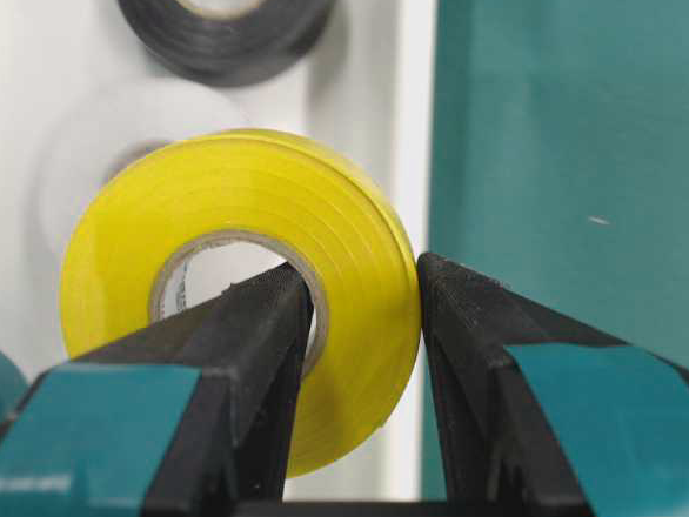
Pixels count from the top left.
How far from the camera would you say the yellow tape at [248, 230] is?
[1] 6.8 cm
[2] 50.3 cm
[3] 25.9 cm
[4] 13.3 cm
4
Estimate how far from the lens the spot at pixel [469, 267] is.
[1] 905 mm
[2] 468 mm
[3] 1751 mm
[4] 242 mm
4
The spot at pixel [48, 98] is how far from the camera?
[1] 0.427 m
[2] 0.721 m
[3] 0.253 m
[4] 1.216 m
3
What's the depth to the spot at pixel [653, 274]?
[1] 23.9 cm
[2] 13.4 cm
1
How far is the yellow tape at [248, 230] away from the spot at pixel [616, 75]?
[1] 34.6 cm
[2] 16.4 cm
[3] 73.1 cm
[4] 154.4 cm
2
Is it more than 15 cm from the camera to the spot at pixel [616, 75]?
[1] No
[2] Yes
2
